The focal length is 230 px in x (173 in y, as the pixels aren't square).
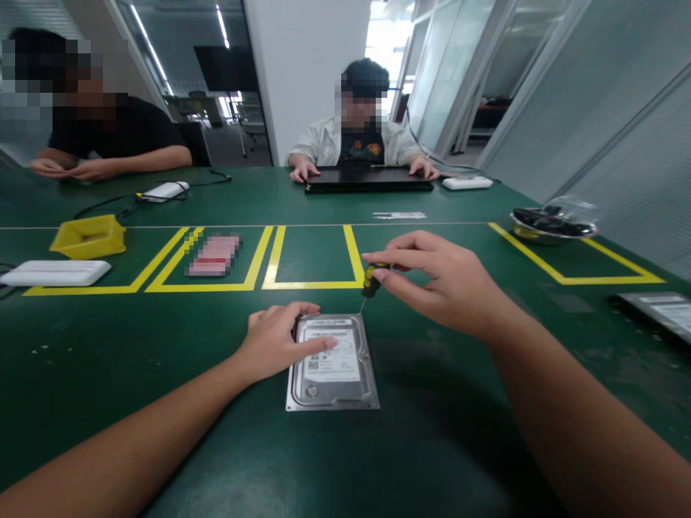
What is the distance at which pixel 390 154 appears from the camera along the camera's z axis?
1.091m

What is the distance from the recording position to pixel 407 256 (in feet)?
0.646

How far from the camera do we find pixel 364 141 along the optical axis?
1.058m

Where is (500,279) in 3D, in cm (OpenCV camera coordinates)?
(29.6, 5.3, 46.9)

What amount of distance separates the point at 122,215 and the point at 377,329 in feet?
2.502

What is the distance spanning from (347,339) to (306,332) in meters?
0.057

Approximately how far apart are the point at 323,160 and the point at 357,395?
1171 millimetres

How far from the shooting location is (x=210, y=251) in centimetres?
46.7

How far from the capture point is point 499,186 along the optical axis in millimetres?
865

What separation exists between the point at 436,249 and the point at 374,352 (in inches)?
8.84

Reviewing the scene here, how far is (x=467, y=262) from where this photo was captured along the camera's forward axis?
0.601 ft

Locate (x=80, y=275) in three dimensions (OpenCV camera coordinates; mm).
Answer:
(-461, 39, 348)

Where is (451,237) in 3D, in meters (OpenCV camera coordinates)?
(0.263, -0.072, 0.600)

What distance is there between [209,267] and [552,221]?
0.741 metres

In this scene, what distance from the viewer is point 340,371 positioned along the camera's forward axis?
0.882 ft

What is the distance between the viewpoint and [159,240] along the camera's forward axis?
49.1 cm

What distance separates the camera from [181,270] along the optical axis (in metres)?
0.413

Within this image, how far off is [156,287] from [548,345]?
0.531 m
